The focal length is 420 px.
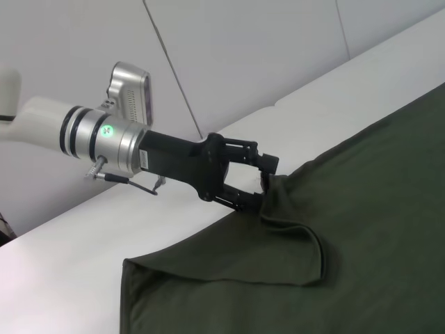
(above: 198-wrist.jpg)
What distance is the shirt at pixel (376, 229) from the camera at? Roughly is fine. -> The camera is separated from the shirt at pixel (376, 229) by 40 centimetres.
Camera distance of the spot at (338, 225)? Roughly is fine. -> Seen from the camera, the spot at (338, 225) lies at a depth of 43 centimetres.
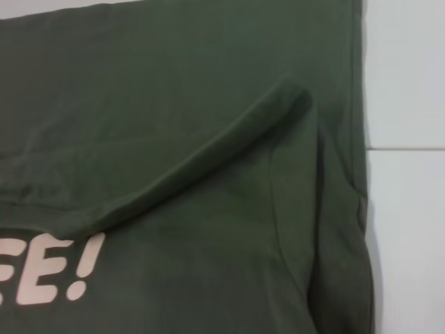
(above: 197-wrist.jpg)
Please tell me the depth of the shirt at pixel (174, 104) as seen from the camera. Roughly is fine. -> The camera's distance to the shirt at pixel (174, 104) comes out to 37 centimetres.
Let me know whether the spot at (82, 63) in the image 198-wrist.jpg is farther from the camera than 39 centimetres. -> yes
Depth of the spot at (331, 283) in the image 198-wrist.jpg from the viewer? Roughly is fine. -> The camera's distance to the spot at (331, 283) in the image 198-wrist.jpg comes out to 36 centimetres.
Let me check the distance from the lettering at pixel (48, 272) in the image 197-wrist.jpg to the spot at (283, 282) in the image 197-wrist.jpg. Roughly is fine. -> Measured in 3D, the distance from the lettering at pixel (48, 272) in the image 197-wrist.jpg to the spot at (283, 282) in the image 197-wrist.jpg is 16 centimetres.
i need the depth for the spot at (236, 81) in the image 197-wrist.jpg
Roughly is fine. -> The depth of the spot at (236, 81) in the image 197-wrist.jpg is 37 centimetres.
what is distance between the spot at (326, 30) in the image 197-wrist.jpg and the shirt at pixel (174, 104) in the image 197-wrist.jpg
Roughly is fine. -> The actual distance between the spot at (326, 30) in the image 197-wrist.jpg and the shirt at pixel (174, 104) in the image 197-wrist.jpg is close to 15 centimetres.
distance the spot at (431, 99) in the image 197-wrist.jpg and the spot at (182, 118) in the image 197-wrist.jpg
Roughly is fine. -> Between the spot at (431, 99) in the image 197-wrist.jpg and the spot at (182, 118) in the image 197-wrist.jpg, the distance is 19 centimetres.
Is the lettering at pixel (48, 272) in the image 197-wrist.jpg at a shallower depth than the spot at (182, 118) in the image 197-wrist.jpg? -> yes
